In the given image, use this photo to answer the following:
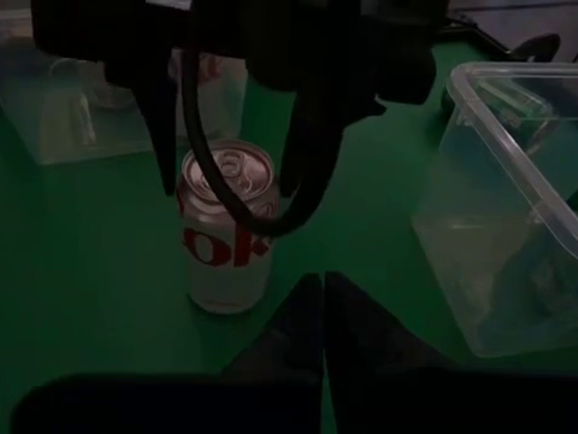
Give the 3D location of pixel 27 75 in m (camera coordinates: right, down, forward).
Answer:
(-0.211, -0.114, 0.306)

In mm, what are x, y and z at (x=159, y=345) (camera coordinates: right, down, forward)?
(-93, 92, 277)

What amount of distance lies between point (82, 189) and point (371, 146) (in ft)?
1.016

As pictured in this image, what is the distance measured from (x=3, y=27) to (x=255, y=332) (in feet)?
0.932

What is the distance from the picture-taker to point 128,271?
1.025ft

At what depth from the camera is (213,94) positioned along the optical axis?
380mm

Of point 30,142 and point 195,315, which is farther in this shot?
point 30,142

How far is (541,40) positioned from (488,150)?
49.9 centimetres

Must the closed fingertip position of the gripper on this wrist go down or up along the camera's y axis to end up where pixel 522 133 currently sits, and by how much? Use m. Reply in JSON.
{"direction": "up", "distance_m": 0.087}

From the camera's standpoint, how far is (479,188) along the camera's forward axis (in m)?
0.273

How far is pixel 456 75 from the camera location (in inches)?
10.96

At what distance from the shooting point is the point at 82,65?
0.318 metres

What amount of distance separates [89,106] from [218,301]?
0.711ft

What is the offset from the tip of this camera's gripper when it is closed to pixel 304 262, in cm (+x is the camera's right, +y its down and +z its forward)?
(0.7, 2.0, 23.1)

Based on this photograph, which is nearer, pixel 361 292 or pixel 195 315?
pixel 361 292

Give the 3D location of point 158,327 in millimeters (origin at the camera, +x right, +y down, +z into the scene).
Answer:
(-96, 81, 286)

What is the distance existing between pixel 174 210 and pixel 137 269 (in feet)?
0.225

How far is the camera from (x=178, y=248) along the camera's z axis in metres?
0.334

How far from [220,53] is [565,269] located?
8.18 inches

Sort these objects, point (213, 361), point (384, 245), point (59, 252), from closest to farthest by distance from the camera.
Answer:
point (213, 361) < point (59, 252) < point (384, 245)

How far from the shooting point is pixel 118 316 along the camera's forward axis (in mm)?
287

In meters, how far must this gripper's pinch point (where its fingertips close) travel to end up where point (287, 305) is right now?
0.027

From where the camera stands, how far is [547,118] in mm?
319

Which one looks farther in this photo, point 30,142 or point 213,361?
point 30,142

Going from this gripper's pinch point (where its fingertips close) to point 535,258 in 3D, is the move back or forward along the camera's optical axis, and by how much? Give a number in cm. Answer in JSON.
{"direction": "forward", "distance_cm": 12.1}

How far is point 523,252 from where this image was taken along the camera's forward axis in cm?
23.8

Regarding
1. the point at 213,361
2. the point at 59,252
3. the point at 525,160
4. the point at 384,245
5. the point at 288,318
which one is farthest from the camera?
the point at 384,245
